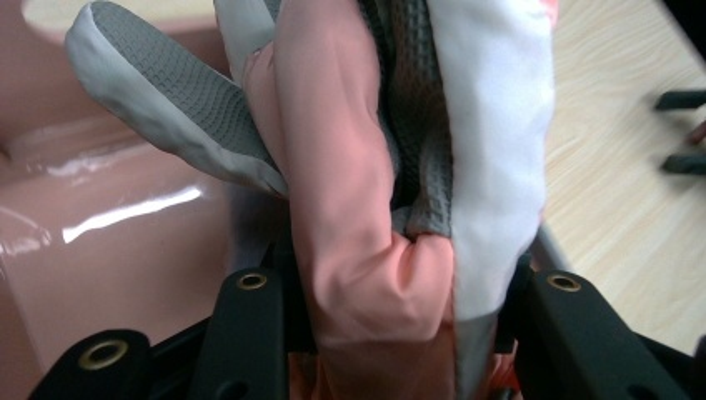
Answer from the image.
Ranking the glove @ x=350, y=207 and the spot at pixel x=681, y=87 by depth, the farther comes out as the spot at pixel x=681, y=87.
